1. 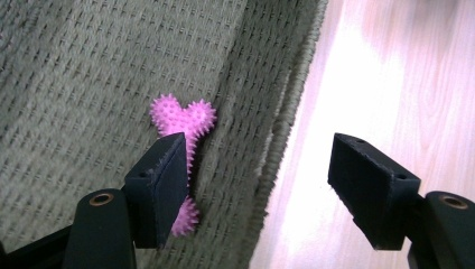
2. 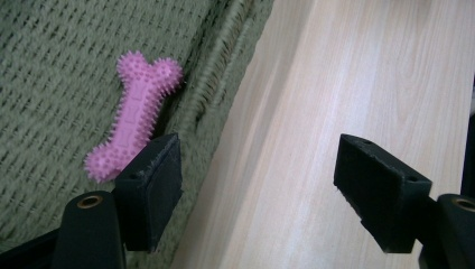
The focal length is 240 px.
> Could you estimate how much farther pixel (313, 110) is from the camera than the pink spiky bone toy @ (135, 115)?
Subtracting the depth of the pink spiky bone toy @ (135, 115) from that of pixel (313, 110) gives 4.3 centimetres.
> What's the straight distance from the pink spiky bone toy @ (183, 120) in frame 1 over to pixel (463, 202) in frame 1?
In the real scene, the pink spiky bone toy @ (183, 120) in frame 1 and pixel (463, 202) in frame 1 are separated by 18.1 centimetres, point to point.
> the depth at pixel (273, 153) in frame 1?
The distance from the camera to pixel (273, 153) in frame 1 is 12.3 centimetres.
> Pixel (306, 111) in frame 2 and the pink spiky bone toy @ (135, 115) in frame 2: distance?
In the real scene, pixel (306, 111) in frame 2 and the pink spiky bone toy @ (135, 115) in frame 2 are separated by 16.0 centimetres, point to point.
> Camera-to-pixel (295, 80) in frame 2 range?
The picture puts pixel (295, 80) in frame 2 at a depth of 25.0 centimetres.
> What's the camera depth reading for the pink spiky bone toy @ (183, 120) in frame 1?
From the lens, the pink spiky bone toy @ (183, 120) in frame 1 is about 20.8 centimetres away.
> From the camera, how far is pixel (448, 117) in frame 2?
In camera coordinates, pixel (448, 117) in frame 2 has a depth of 24.9 centimetres.
